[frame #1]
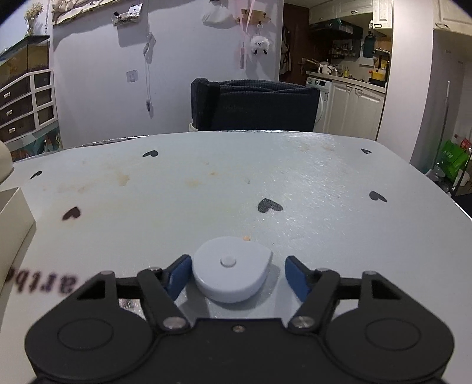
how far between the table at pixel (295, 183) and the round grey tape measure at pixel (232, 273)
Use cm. 16.9 centimeters
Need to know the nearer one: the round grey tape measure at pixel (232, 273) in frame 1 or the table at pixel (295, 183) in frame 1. The round grey tape measure
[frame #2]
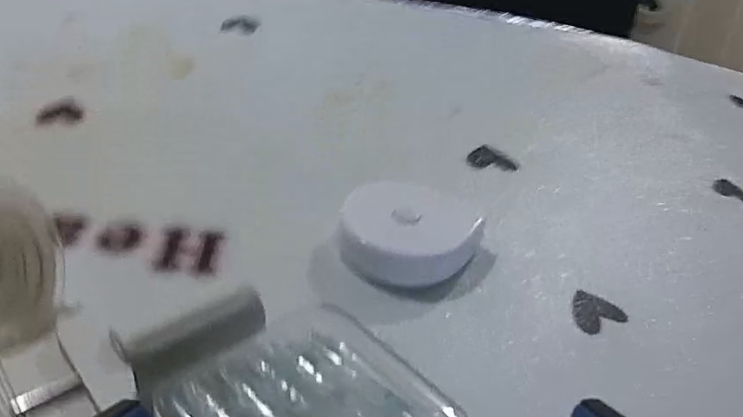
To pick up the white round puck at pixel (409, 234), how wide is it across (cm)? 5.8 centimeters
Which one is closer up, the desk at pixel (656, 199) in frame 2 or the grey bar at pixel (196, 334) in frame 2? The grey bar
